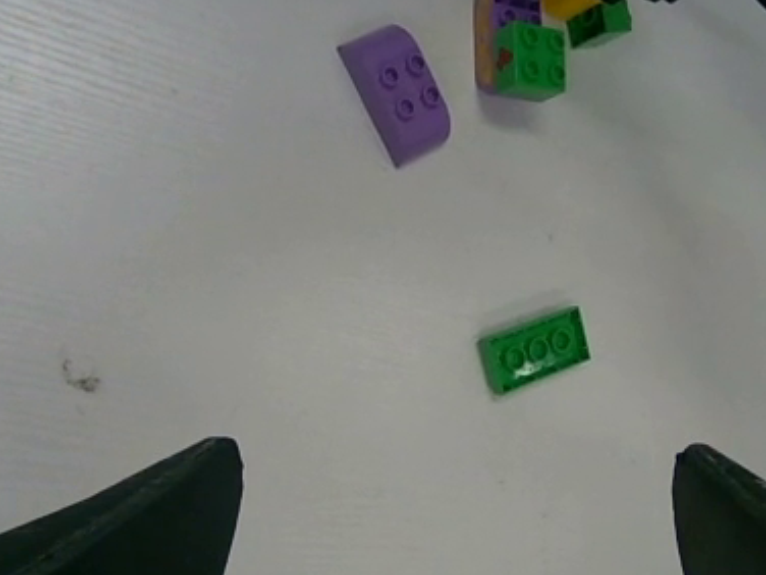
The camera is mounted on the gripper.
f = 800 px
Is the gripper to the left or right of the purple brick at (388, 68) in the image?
Right
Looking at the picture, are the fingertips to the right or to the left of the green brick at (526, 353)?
Left
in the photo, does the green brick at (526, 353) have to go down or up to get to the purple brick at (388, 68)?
Up
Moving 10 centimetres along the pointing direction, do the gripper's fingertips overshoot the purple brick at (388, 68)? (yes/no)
No
